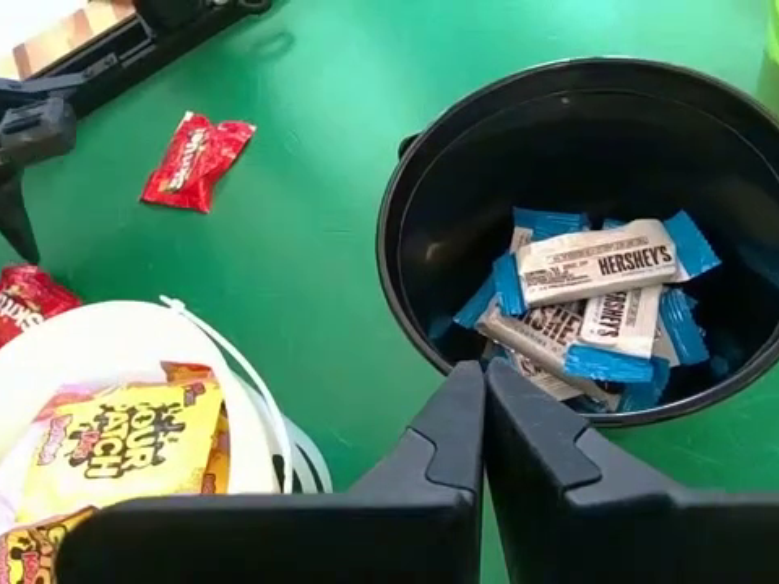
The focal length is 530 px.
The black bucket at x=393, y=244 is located 10.1 centimeters from the end effector's fingertips.
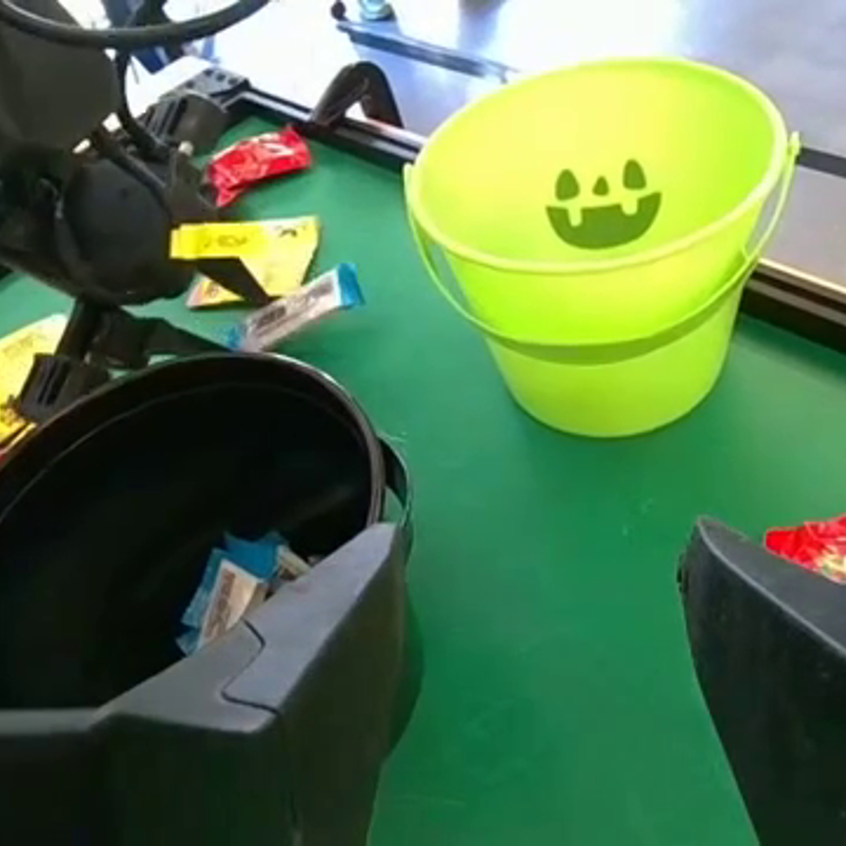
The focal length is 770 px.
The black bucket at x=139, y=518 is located 23.9 centimeters from the end effector's fingertips.
